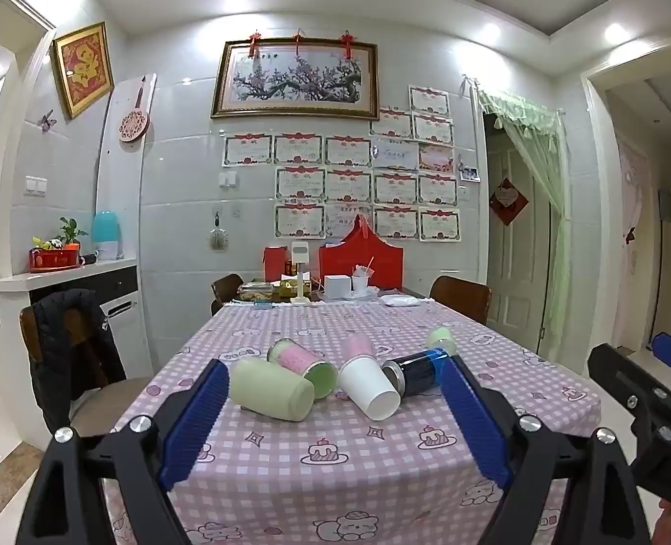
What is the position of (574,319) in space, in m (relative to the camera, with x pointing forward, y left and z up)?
(1.834, -1.919, -0.360)

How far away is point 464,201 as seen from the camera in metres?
1.73

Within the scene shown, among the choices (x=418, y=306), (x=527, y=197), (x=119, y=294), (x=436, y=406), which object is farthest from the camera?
(x=527, y=197)

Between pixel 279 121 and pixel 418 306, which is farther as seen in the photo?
pixel 279 121

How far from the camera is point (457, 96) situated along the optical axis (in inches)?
64.94

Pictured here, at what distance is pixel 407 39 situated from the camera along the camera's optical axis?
1564mm

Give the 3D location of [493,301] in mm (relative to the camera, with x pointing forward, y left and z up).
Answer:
(2513, -1458, -263)

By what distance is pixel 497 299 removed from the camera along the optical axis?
247.8cm

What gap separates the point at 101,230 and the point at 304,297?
1.25 m

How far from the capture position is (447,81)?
1630 millimetres

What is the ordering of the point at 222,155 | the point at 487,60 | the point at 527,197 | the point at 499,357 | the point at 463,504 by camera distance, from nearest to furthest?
the point at 463,504 → the point at 499,357 → the point at 222,155 → the point at 487,60 → the point at 527,197

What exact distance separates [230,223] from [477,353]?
1383 millimetres

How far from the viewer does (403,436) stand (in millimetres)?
345

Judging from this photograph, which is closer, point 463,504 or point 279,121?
point 463,504

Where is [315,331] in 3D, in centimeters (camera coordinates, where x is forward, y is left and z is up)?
(80.4, 5.3, -15.9)

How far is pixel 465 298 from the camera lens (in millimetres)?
1169

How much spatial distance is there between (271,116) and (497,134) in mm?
2065

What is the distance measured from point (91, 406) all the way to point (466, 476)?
3.878 ft

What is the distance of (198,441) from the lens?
8.1cm

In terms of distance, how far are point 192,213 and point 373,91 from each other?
1.27 metres

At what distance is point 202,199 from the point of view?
5.023ft

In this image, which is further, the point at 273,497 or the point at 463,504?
the point at 463,504

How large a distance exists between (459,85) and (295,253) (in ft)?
5.41
